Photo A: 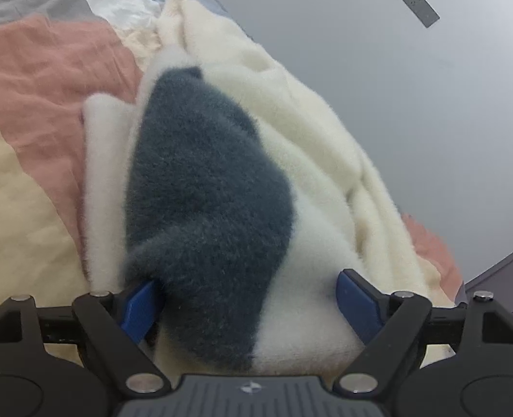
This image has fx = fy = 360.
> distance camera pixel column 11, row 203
about 14.8 centimetres
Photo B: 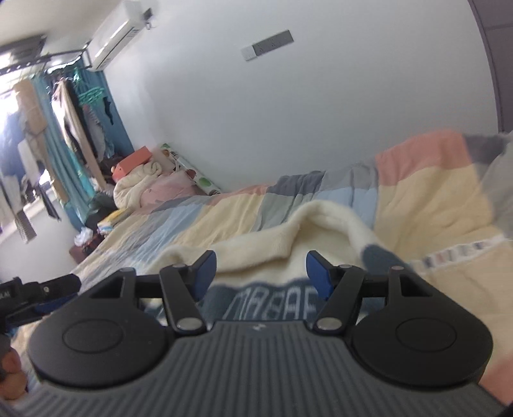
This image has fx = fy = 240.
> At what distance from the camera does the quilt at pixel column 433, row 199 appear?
about 33.7 centimetres
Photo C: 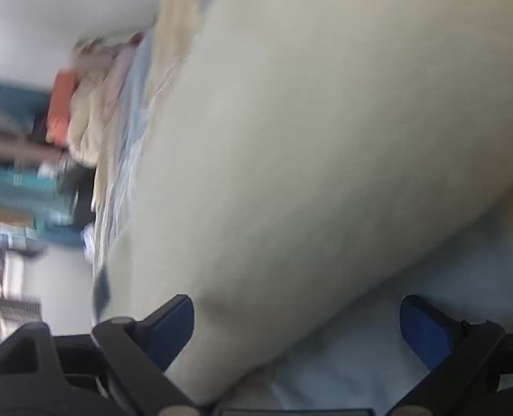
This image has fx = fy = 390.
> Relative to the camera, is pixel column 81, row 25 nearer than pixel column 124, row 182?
nope
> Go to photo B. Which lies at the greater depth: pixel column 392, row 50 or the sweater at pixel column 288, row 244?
pixel column 392, row 50
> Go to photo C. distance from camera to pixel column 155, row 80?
about 66.5 centimetres
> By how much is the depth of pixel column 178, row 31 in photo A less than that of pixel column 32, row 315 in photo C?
135.6 centimetres
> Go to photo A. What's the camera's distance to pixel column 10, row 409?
about 4.5 centimetres
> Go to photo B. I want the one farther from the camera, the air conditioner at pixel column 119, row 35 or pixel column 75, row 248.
pixel column 75, row 248
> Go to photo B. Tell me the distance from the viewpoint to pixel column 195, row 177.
about 190.0 centimetres
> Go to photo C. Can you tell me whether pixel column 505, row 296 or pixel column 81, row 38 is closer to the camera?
pixel column 505, row 296
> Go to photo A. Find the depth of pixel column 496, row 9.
about 122.1 centimetres
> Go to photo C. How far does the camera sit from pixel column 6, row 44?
about 182.0 centimetres
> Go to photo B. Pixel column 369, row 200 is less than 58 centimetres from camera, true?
yep
